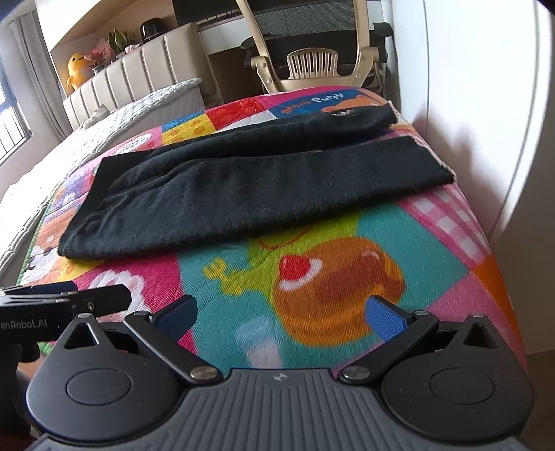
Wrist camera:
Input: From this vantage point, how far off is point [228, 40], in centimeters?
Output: Approx. 101.8 centimeters.
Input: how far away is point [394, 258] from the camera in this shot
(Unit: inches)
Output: Approx. 6.5 inches.
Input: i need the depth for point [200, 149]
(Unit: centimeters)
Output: Approx. 29.9 centimeters.
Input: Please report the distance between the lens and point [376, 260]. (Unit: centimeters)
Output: Approx. 16.9 centimeters.
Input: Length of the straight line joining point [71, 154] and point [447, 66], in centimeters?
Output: Approx. 128.2 centimeters.
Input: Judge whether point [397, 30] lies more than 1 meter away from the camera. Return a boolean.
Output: False
